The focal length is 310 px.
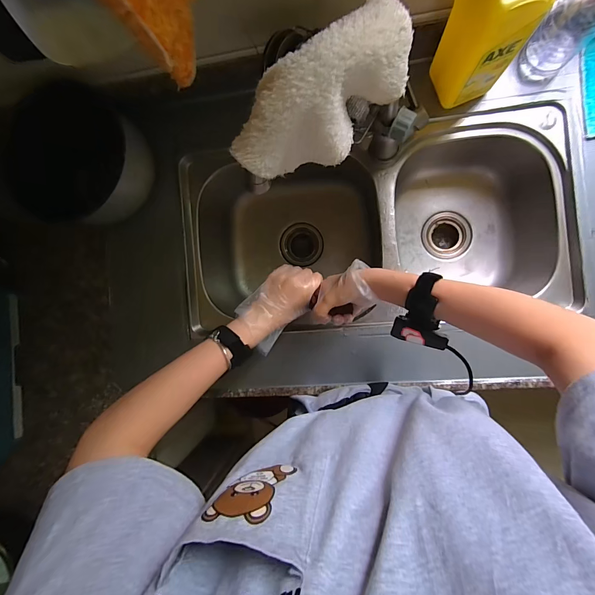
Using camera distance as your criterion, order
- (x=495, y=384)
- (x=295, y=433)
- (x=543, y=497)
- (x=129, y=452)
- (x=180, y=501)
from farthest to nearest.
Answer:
(x=495, y=384)
(x=295, y=433)
(x=129, y=452)
(x=180, y=501)
(x=543, y=497)

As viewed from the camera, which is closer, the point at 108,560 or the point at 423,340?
the point at 108,560

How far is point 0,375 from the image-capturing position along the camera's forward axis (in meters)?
0.709

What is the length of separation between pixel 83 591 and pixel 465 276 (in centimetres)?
75.8

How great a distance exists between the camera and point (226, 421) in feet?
4.560

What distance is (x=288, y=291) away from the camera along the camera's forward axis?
484mm

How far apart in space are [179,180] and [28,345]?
19.39 inches

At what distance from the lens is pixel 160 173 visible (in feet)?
2.055

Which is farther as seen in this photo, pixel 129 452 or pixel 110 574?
pixel 129 452

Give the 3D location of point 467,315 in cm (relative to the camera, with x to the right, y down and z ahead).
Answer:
(19.1, 1.8, 34.7)

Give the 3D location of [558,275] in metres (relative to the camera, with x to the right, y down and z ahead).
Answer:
(0.459, -0.041, 0.536)

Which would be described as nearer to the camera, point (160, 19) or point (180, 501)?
point (160, 19)

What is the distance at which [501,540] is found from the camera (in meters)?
0.183

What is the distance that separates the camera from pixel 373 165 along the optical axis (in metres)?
0.561

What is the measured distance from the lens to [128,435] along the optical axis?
1.125 ft

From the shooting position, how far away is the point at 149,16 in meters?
0.231

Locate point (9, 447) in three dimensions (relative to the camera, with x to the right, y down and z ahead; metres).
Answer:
(-0.611, 0.314, 0.717)

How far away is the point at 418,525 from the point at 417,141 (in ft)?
1.912

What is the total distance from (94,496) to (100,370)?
49.2 cm

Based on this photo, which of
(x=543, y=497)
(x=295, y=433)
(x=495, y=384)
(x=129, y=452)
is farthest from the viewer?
(x=495, y=384)

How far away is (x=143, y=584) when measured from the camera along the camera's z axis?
23.1 centimetres

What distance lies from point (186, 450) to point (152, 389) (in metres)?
0.926

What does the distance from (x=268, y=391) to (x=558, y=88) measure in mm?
738
